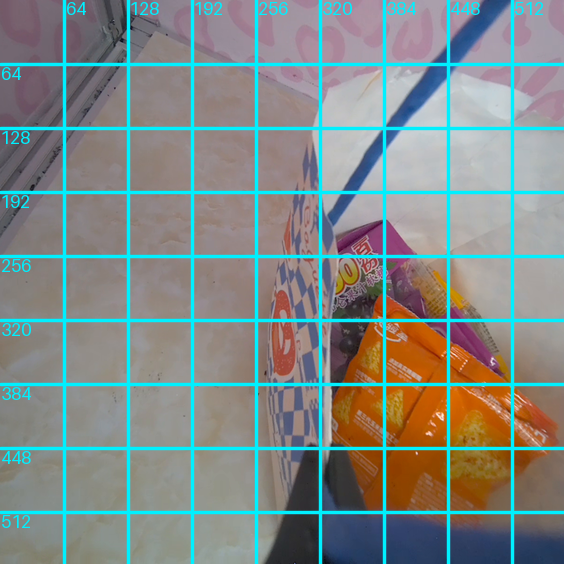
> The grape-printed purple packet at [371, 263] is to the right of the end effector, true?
yep
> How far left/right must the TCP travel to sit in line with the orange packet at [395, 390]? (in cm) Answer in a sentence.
It comes to 5.3 cm right.
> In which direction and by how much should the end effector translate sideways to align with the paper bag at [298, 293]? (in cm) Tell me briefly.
Should be 0.9 cm left.
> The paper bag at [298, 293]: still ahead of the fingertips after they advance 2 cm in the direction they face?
yep
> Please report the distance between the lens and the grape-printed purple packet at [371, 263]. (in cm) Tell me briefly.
Estimated at 26.9 cm.
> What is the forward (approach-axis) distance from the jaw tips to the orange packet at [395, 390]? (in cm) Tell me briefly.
Around 10.7 cm to go.
